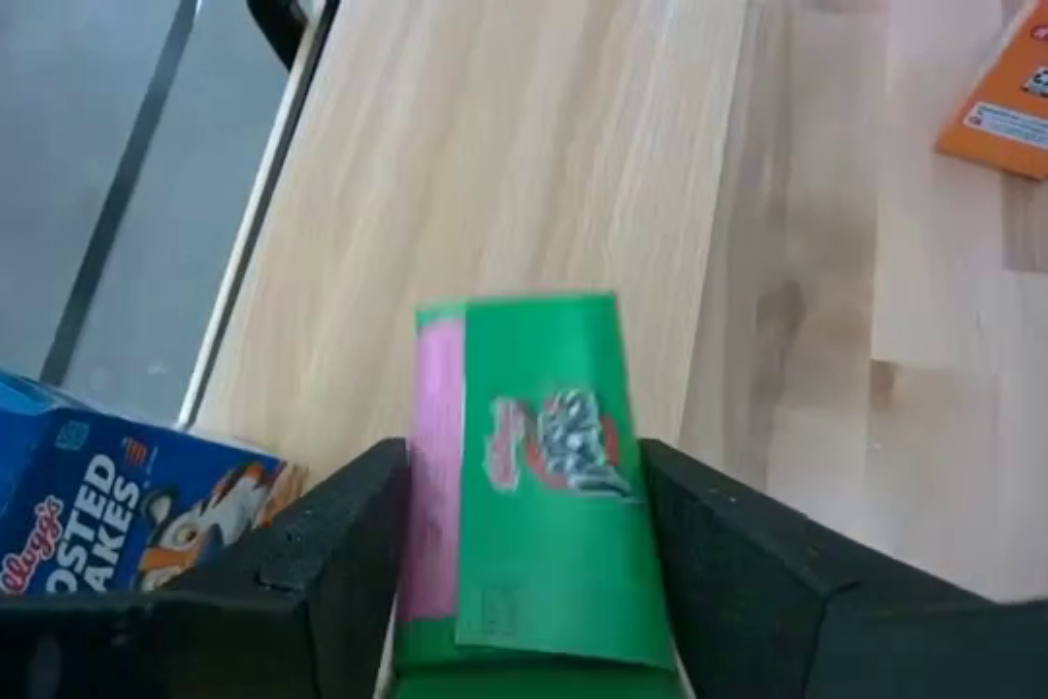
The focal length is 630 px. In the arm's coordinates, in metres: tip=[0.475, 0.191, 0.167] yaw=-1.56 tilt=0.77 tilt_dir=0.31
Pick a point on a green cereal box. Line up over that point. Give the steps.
Green cereal box: pixel (540, 478)
Where the gripper would land: (521, 465)
Gap right in the picture ≈ 0.005 m
Gap up in the picture ≈ -0.005 m
Picture right, in the arm's axes = (cos(yaw), sin(yaw)) = (cos(-1.56), sin(-1.56)) = (0.011, -1.000)
Picture up, in the arm's axes = (-sin(yaw), cos(yaw)) = (1.000, 0.011)
Move = gap right · picture right + gap up · picture up = 0.005 · (0.011, -1.000) + (-0.005) · (1.000, 0.011) = (-0.005, -0.005) m
Goal = tip + move = (0.475, 0.191) + (-0.005, -0.005) = (0.470, 0.186) m
Distance to move = √((-0.005)² + (-0.005)²) = 0.007 m
Lined up to begin with (within 0.02 m)? 0.007 < 0.02, so yes
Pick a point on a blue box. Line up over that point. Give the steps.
Blue box: pixel (22, 525)
Where the gripper would land: (521, 465)
Gap right in the picture ≈ -0.114 m
Gap up in the picture ≈ -0.007 m
Picture right, in the arm's axes = (cos(yaw), sin(yaw)) = (cos(-1.56), sin(-1.56)) = (0.011, -1.000)
Picture up, in the arm's axes = (-sin(yaw), cos(yaw)) = (1.000, 0.011)
Move = gap right · picture right + gap up · picture up = -0.114 · (0.011, -1.000) + (-0.007) · (1.000, 0.011) = (-0.008, 0.114) m
Goal = tip + move = (0.475, 0.191) + (-0.008, 0.114) = (0.467, 0.305) m
Distance to move = √((-0.008)² + 0.114²) = 0.114 m
Lined up to begin with (within 0.02 m)? 0.114 ≥ 0.02, so no
